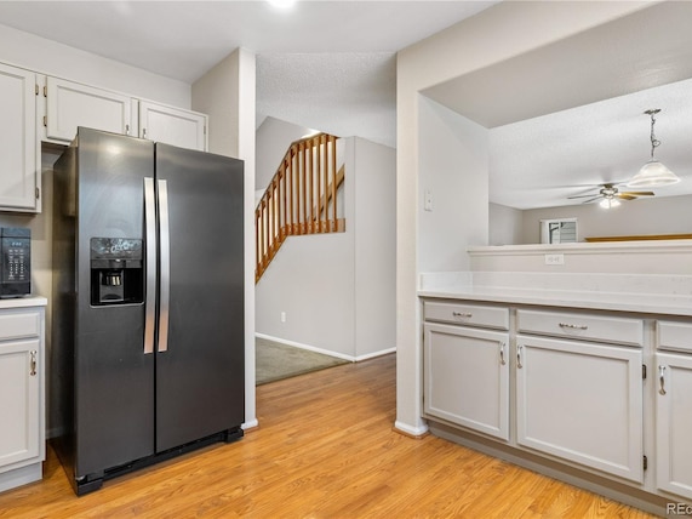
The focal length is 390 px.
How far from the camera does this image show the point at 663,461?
5.13 feet

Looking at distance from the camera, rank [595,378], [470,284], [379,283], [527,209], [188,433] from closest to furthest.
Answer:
[595,378], [188,433], [470,284], [379,283], [527,209]

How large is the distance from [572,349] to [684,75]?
1649mm

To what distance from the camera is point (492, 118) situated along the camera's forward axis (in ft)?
9.28

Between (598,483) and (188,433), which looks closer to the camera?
(598,483)

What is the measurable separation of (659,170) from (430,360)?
3202 mm

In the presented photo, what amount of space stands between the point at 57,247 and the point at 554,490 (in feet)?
9.55

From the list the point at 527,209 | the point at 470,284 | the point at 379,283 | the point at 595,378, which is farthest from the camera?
the point at 527,209

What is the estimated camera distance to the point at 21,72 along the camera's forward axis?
211 centimetres

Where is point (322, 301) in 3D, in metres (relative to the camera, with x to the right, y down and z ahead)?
(-0.26, 0.49, 4.57)

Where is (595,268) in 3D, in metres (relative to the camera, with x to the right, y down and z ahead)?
(1.47, 0.05, 2.25)

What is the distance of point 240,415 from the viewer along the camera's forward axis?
7.76 feet

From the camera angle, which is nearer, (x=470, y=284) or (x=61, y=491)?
(x=61, y=491)

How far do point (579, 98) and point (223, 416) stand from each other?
2.90 m

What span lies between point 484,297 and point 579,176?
5.43 meters

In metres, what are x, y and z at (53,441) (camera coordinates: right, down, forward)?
(-1.71, 1.07, 2.34)

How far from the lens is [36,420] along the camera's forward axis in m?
1.92

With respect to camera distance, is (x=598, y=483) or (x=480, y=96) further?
(x=480, y=96)

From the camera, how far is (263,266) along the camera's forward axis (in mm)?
5392

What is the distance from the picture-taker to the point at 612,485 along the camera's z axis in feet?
5.70

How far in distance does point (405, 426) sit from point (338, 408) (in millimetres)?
609

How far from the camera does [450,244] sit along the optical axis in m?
2.70

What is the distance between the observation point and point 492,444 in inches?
85.2
